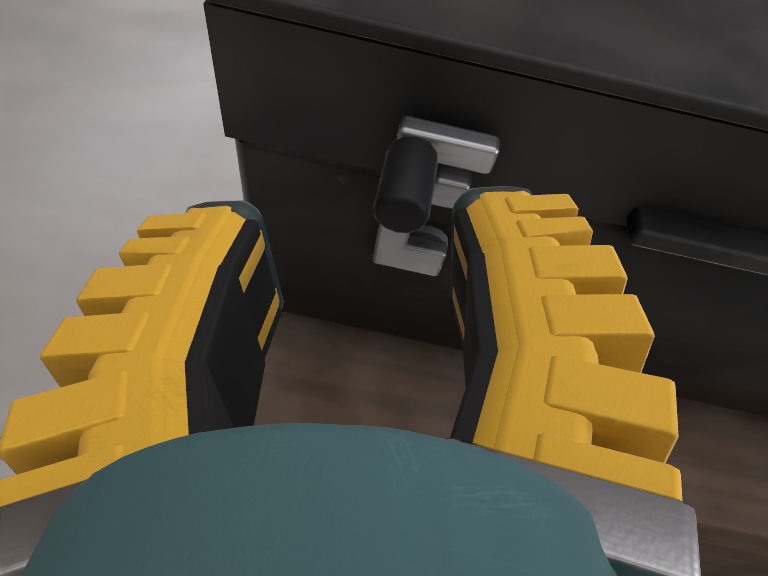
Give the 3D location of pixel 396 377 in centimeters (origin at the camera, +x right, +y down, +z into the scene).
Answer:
(0.7, 4.8, 28.1)

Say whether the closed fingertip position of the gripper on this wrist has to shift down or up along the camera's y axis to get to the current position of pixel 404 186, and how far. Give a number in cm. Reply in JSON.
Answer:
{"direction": "up", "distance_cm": 2.5}

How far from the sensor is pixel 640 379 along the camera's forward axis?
0.226 ft

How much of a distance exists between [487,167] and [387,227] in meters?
0.037

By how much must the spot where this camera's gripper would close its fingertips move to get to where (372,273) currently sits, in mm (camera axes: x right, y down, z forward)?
(0, -4, 123)

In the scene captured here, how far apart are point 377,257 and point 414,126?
0.065 m

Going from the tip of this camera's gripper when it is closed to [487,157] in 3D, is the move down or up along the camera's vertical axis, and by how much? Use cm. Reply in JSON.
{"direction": "up", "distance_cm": 3.7}

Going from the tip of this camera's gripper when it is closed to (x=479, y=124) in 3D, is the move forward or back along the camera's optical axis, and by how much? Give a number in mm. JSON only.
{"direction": "forward", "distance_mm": 43}

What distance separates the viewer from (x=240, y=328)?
3.99 inches

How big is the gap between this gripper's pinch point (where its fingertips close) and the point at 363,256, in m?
0.113

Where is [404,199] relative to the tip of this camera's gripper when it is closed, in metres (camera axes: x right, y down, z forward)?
(0.011, -0.021, 0.021)

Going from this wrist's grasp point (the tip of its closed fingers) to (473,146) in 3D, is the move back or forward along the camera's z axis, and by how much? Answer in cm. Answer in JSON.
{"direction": "forward", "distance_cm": 3.5}

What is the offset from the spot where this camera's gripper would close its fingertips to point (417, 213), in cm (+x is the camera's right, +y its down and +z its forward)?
(1.5, -1.8, 2.4)

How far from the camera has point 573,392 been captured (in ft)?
0.223

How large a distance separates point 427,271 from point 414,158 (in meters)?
0.070

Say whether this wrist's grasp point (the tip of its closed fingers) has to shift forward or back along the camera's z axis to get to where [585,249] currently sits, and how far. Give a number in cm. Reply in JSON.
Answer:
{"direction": "back", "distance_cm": 2.7}

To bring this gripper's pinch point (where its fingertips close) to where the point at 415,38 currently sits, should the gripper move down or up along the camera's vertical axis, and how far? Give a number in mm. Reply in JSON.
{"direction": "up", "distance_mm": 66}

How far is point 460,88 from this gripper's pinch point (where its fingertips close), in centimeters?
7.1

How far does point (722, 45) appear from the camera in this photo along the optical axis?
15.8 cm

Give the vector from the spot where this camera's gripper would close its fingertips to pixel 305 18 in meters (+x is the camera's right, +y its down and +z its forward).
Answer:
(-0.016, -0.072, 0.024)
